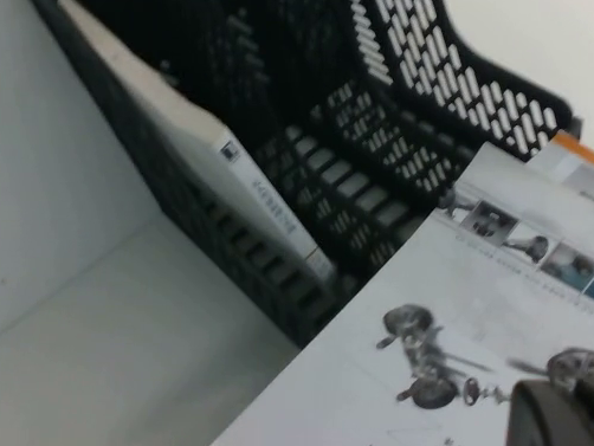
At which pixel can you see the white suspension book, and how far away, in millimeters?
(427, 347), 394 millimeters

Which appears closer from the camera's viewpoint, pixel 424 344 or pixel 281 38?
pixel 424 344

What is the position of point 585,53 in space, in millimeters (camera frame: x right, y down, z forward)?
(270, -159, 690)

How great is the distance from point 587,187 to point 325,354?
19.5 centimetres

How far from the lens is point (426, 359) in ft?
1.28

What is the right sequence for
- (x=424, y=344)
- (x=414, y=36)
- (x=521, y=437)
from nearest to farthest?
(x=521, y=437) → (x=424, y=344) → (x=414, y=36)

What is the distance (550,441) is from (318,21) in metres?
0.54

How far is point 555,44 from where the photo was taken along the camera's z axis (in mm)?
706

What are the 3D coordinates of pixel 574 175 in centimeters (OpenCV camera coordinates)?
(17.4, -3.0, 45.8)

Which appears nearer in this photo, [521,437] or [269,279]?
[521,437]

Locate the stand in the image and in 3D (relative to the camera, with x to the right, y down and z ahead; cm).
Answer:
(439, 62), at (10.6, -11.9, 54.0)

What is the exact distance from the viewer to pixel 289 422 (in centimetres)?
38.6

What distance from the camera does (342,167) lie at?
629 mm

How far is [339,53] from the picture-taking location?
615 mm

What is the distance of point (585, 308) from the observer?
1.269 ft

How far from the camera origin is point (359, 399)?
0.39m

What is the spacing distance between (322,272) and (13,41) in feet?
0.91

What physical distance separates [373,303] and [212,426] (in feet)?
0.63

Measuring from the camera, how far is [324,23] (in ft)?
1.96
